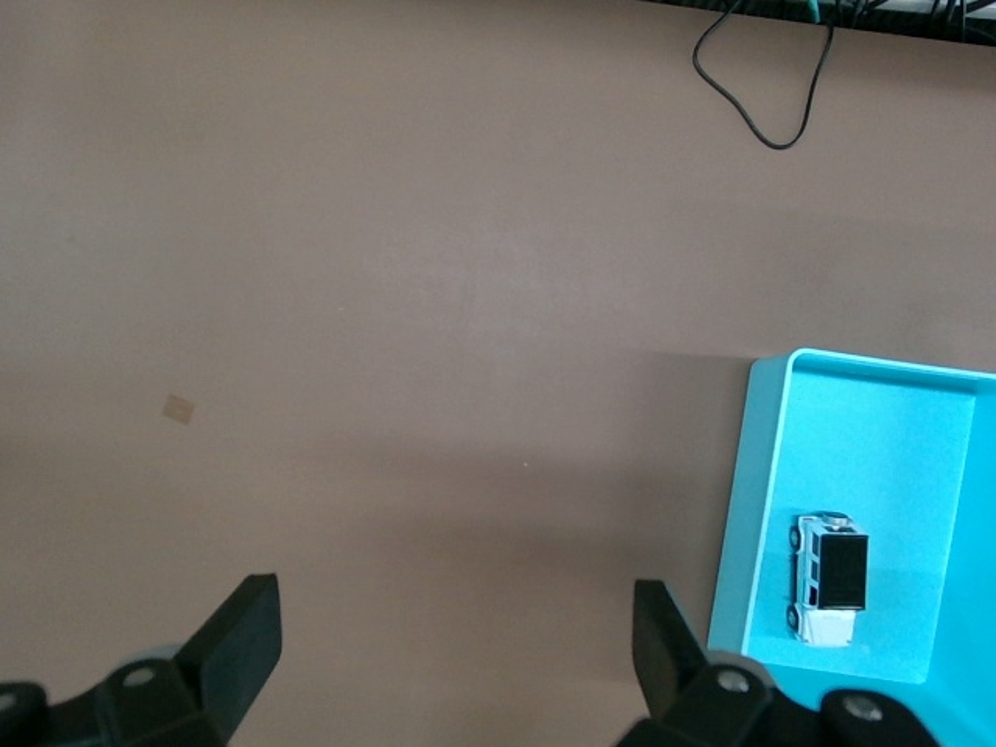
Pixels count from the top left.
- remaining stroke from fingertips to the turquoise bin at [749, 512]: 0.357 metres.
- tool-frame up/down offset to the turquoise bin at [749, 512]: Down by 0.104 metres.
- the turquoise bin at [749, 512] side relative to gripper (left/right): Right.
